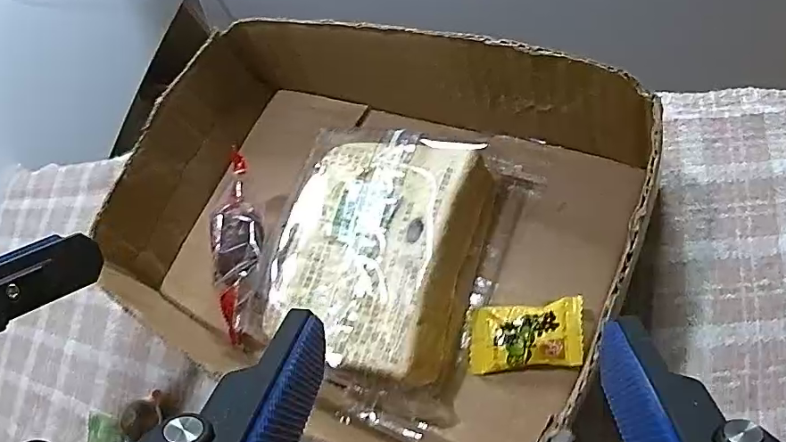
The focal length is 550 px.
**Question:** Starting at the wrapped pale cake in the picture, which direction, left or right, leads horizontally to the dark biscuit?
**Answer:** Left

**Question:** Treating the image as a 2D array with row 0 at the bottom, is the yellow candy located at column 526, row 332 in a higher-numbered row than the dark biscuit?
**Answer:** No

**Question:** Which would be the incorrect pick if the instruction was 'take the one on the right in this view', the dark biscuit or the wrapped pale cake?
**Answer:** The dark biscuit

